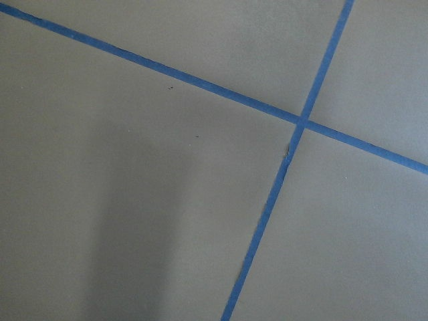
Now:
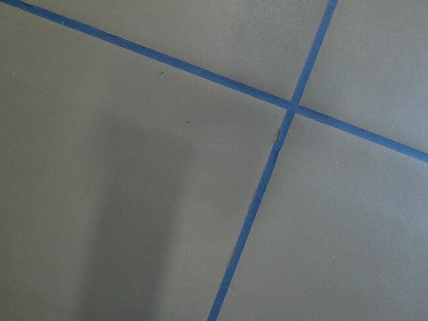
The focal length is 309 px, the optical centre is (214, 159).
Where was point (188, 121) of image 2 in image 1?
[198, 136]
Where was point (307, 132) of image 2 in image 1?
[317, 147]
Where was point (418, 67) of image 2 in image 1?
[427, 83]
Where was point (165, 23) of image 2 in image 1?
[175, 37]
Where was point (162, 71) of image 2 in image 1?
[172, 86]
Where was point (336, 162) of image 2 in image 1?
[345, 177]
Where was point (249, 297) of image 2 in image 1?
out of view
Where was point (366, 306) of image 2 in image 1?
out of view
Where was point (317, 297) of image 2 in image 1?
out of view
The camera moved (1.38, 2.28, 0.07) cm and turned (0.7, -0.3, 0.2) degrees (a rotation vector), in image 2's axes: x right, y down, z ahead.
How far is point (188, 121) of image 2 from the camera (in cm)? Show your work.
Same point in image 1: (198, 136)
Lens distortion: small
With the camera's turn undone = (198, 136) rotated by (-0.7, 0.3, -0.2) degrees = (200, 140)
Disparity in y = 140 - 121 = 19 px
Pixels from centre = 140 - 159 = -19 px
Depth = (focal length · move down - pixels from centre · move ahead) / disparity = (309 · 2.28 - (-19) · 0.07) / 19 = (704.52 - (-1.33)) / 19 = 705.85 / 19 = 37.1 cm
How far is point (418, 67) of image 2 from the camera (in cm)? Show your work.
Same point in image 1: (427, 83)
Lens distortion: small
With the camera's turn undone = (427, 83) rotated by (-0.7, 0.3, -0.2) degrees = (429, 86)
Disparity in y = 86 - 67 = 19 px
Pixels from centre = 86 - 159 = -73 px
Depth = (focal length · move down - pixels from centre · move ahead) / disparity = (309 · 2.28 - (-73) · 0.07) / 19 = (704.52 - (-5.11)) / 19 = 709.63 / 19 = 37.3 cm
